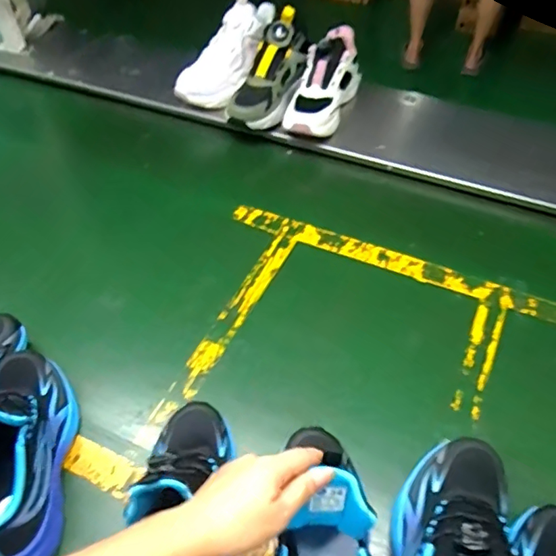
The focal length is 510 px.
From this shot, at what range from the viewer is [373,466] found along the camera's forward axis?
545 millimetres

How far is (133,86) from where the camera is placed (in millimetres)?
1135

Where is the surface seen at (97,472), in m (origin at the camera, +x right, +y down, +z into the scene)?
(-0.192, 0.207, 0.536)

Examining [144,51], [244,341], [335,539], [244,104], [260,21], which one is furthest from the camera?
[144,51]

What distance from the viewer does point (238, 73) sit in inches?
39.39

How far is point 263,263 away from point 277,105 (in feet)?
1.154

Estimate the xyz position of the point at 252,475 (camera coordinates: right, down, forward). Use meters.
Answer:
(-0.018, 0.139, 0.356)

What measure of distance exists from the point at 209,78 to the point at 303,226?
0.393 metres

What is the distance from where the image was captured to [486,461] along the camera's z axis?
49.4 cm

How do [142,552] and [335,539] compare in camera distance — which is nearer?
[142,552]

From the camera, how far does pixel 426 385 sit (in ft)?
2.017

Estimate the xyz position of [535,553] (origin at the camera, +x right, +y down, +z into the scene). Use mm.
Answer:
(220, 236, 438)

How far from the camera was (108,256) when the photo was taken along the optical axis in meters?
0.828

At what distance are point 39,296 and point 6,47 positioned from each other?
768 millimetres

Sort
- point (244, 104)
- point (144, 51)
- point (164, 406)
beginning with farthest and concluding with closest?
1. point (144, 51)
2. point (244, 104)
3. point (164, 406)

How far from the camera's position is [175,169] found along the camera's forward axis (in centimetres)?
93.8

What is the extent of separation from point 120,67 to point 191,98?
0.259 meters

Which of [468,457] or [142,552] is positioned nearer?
[142,552]

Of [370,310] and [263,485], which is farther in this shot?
[370,310]

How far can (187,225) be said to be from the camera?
0.902 meters

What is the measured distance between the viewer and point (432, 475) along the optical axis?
0.492 metres

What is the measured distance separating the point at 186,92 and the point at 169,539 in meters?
0.845

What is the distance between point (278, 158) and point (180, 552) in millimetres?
750
